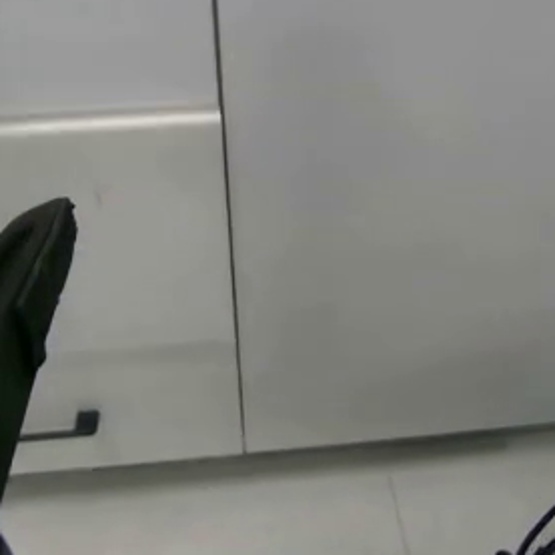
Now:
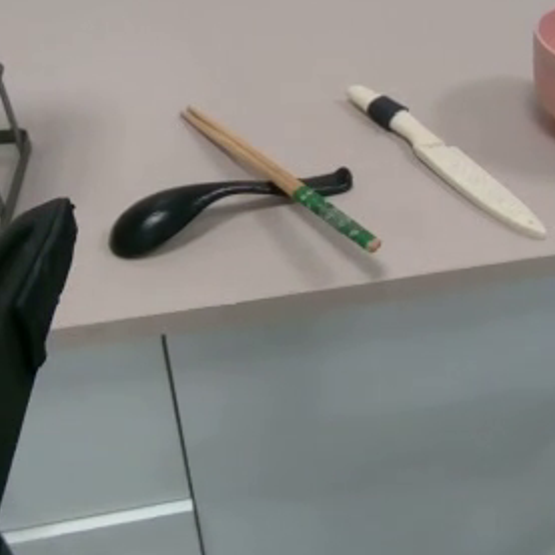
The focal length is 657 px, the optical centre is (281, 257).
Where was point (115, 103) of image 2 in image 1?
out of view
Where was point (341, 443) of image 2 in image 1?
[428, 27]
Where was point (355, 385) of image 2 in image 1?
out of view
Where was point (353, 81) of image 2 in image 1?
out of view
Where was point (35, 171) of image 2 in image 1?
out of view
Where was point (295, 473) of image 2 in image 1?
[360, 82]
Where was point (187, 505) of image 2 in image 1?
[213, 116]
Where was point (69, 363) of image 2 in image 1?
out of view
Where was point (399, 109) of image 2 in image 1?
out of view
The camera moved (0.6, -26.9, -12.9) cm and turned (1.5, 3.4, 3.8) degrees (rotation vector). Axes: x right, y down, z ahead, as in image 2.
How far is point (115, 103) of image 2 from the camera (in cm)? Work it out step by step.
Same point in image 1: out of view, so can't triangulate
Depth ≈ 52.8 cm
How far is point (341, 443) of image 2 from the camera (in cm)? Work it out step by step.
Same point in image 1: (428, 27)
Lens distortion: small
Corrected for the turn = (428, 27) rotated by (-1.5, -3.4, -3.8) degrees = (372, 41)
Shift in y = 41 - 443 = -402 px
Pixels from centre = 41 - 257 = -216 px
Depth = (focal length * move down - pixels from centre * move ahead) / shift = (657 * (-26.9) - (-216) * (-12.9)) / (-402) = (-17673.3 - 2786.4) / (-402) = -20459.7 / (-402) = 50.9 cm
